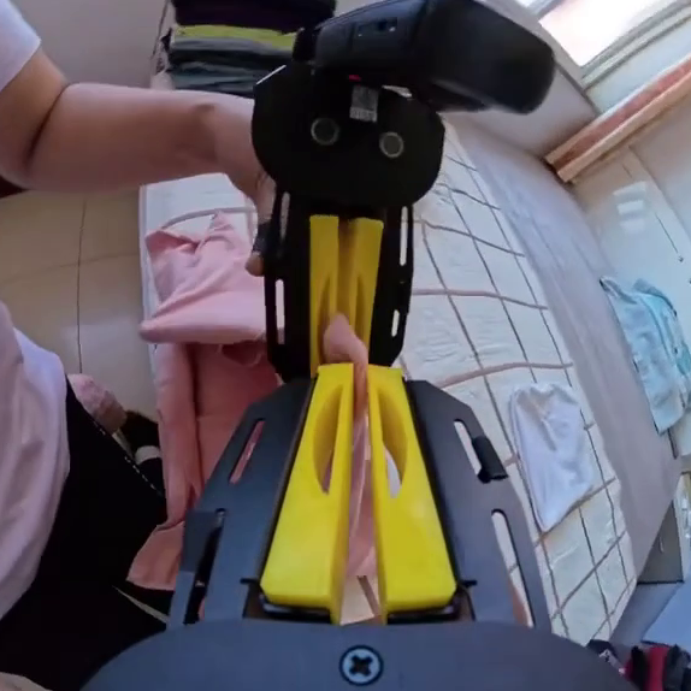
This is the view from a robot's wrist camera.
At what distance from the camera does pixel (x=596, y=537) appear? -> ~68.4 cm.
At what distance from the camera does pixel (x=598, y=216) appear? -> ~189.7 cm.
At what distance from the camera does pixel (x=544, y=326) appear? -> ~95.1 cm.
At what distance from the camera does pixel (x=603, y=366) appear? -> ~112.4 cm.
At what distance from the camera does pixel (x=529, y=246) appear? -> ~115.7 cm.
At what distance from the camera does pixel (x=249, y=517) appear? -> ~6.8 cm.
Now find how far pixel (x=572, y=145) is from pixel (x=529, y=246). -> ~133.1 cm.
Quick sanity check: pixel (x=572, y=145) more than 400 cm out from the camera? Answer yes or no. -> No.
